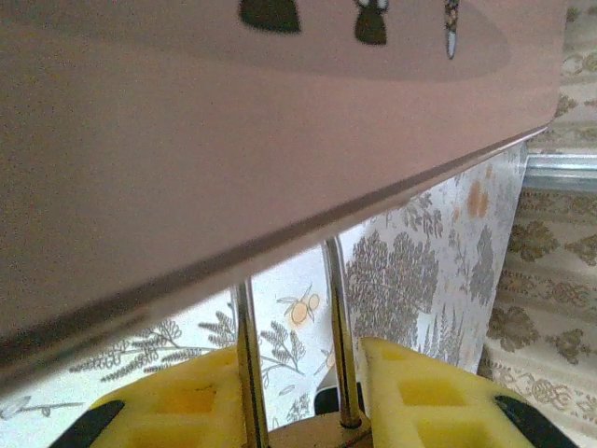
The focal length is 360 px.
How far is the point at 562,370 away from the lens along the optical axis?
488mm

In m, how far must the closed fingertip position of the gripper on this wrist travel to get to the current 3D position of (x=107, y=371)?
0.06

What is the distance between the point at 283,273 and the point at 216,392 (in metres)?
0.10

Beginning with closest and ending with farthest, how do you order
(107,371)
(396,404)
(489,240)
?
1. (396,404)
2. (107,371)
3. (489,240)

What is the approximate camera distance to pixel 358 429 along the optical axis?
77 mm

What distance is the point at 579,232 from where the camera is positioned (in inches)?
21.22

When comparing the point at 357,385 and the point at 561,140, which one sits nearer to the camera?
the point at 357,385

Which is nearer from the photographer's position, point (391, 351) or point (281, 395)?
point (391, 351)

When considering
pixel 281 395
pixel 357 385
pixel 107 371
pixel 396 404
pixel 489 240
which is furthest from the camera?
pixel 489 240

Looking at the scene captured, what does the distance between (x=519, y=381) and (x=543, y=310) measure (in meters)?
0.11

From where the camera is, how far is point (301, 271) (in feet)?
0.57

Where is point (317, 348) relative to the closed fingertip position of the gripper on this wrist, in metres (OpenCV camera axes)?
(0.007, 0.031, 0.098)

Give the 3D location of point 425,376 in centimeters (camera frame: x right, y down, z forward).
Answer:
(2.5, 3.0, 7.1)

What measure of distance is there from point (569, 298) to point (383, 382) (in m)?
0.58

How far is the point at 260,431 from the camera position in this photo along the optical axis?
6.9 cm

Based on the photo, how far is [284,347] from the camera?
0.17 metres

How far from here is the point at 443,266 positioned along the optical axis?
32.7cm

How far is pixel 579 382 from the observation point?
1.553 feet

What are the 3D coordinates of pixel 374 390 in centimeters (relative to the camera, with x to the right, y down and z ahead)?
(1.3, 3.1, 6.7)

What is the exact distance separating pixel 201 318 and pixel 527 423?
104 mm

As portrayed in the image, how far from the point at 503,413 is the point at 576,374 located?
0.56 meters

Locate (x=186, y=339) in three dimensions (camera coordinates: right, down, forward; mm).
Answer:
(-41, 41, 128)

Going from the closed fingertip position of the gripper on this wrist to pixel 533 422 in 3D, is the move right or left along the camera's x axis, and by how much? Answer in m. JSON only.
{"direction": "right", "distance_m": 0.034}

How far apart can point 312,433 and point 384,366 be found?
0.073 feet

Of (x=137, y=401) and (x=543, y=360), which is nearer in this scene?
(x=137, y=401)

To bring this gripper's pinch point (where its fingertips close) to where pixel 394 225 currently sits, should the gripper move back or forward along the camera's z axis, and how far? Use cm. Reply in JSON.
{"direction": "forward", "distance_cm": 14.5}

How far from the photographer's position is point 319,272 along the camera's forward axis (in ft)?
0.60
